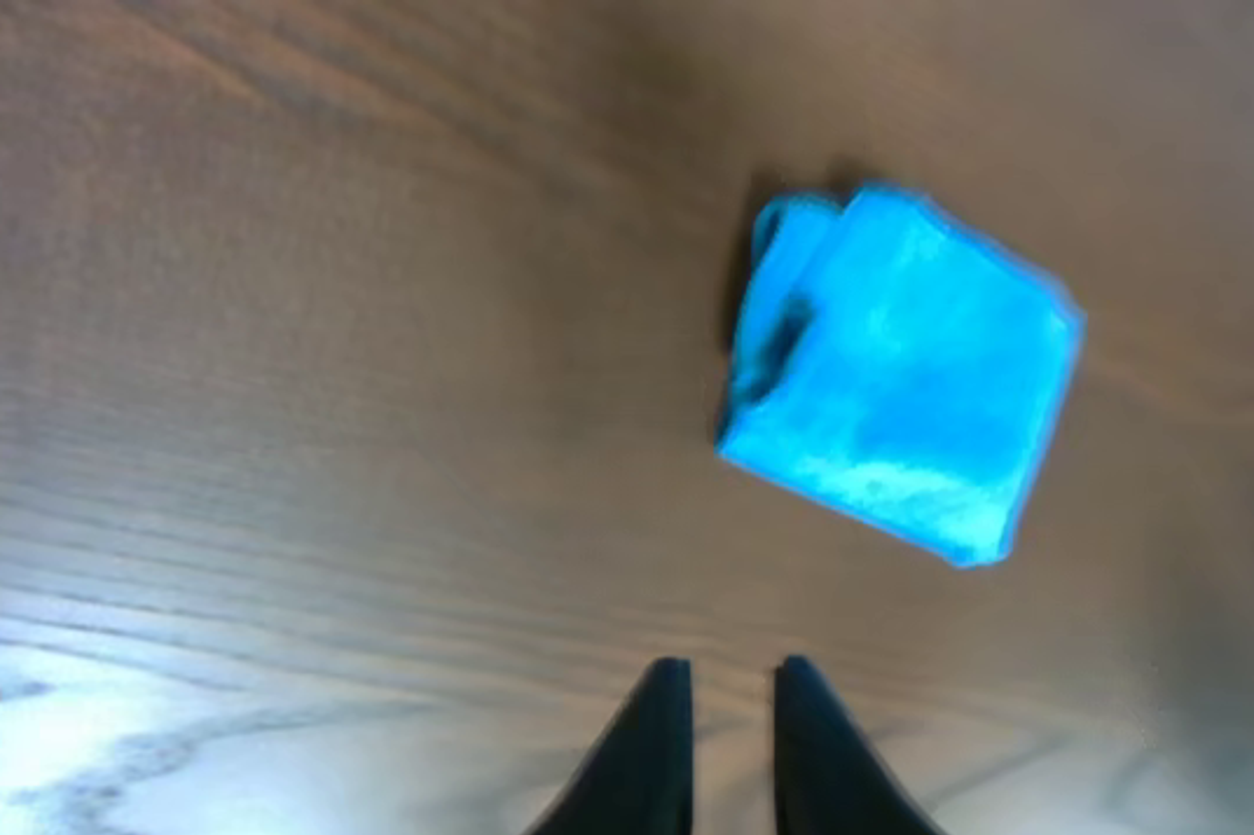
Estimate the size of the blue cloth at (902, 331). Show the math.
Real size ≈ 12.5 cm
Edge pixels: (838, 509), (945, 215)
Size in the image = √((945 − 838)² + (509 − 215)²) = 313 px
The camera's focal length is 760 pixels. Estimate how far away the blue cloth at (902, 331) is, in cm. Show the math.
Distance from the camera = focal length × real size ÷ size in the image = 760 × 12.5 ÷ 313 = 30.4 cm
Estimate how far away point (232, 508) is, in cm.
23.2
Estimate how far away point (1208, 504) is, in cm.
43.4
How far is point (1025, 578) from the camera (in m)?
0.373
